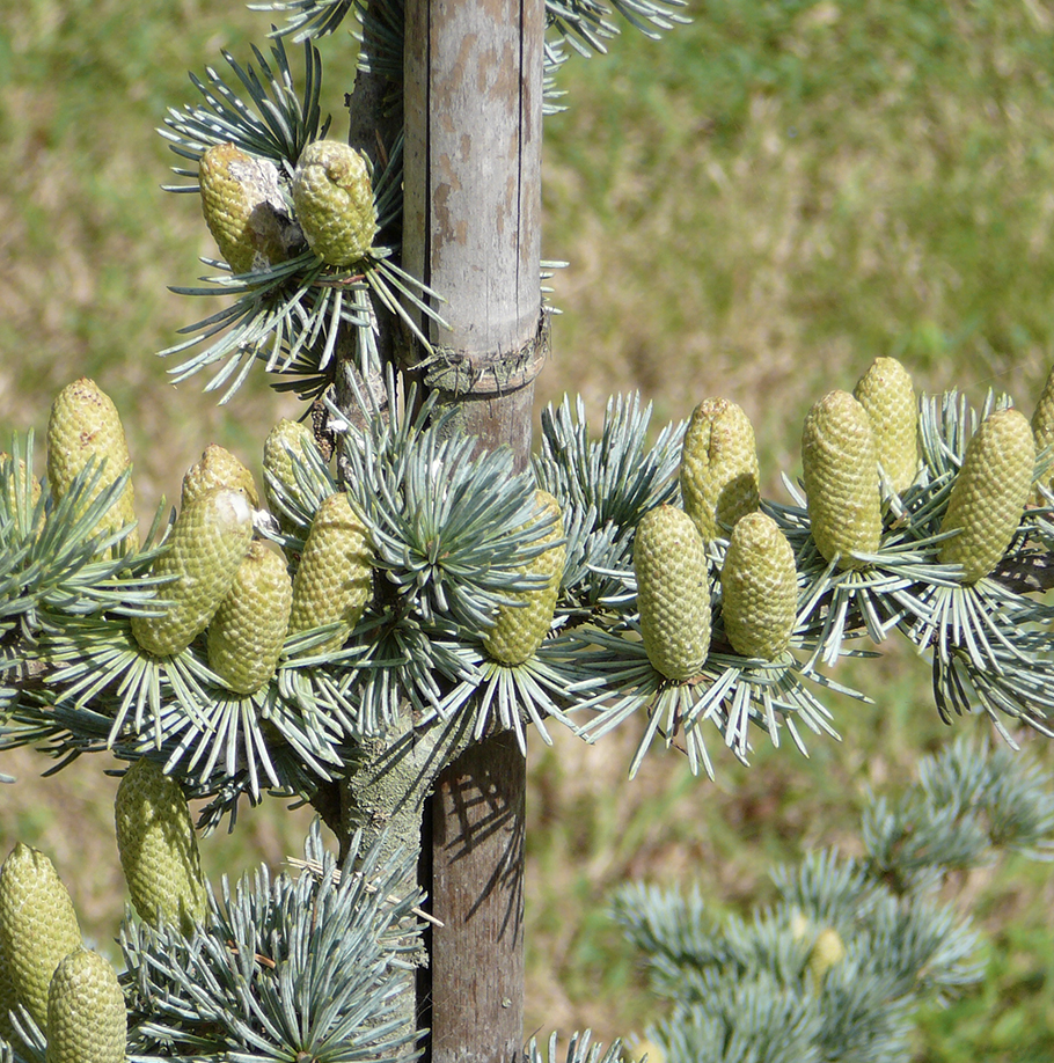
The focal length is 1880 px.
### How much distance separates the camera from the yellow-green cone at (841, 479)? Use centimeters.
64.1 cm.

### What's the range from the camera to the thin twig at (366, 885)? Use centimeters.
67.9 cm.

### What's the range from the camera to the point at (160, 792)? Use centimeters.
64.6 cm.

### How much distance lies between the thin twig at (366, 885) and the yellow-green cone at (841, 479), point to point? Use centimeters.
22.4 cm.

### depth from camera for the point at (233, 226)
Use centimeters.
65.7 cm.

